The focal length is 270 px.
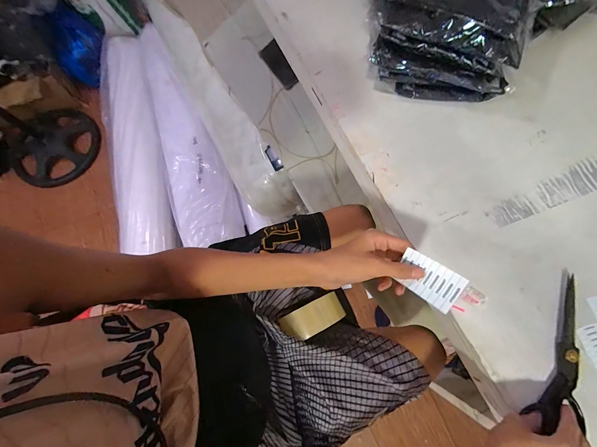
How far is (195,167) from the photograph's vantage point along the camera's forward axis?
4.025ft

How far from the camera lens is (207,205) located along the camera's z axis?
117.6cm

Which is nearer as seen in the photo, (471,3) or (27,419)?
(27,419)

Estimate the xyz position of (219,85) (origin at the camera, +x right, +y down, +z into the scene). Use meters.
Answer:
(-0.303, -0.528, 1.022)

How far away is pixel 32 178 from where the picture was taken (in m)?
1.389

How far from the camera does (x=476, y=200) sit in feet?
1.491

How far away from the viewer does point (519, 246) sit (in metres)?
0.428

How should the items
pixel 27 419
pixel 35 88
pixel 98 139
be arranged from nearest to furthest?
pixel 27 419 → pixel 35 88 → pixel 98 139

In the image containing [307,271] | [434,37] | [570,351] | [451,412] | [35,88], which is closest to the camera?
[307,271]

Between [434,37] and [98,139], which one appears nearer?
[434,37]

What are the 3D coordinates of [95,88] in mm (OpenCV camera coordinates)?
(-1250, -832, 1645)

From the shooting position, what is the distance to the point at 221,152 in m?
1.167

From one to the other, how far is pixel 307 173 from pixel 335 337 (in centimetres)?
47.7

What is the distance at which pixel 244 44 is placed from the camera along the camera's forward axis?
0.882 m

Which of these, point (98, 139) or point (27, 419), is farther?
point (98, 139)

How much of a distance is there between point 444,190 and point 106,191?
5.608 ft

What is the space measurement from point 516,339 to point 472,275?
10.1 centimetres

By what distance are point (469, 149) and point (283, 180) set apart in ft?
1.958

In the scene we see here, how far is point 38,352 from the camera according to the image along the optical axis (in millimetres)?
191

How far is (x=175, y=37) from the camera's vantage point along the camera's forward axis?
1.215 meters

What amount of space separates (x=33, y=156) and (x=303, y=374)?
5.951 ft

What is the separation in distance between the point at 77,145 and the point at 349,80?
5.434 ft

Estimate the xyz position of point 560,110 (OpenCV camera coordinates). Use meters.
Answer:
(0.488, -0.212, 0.499)
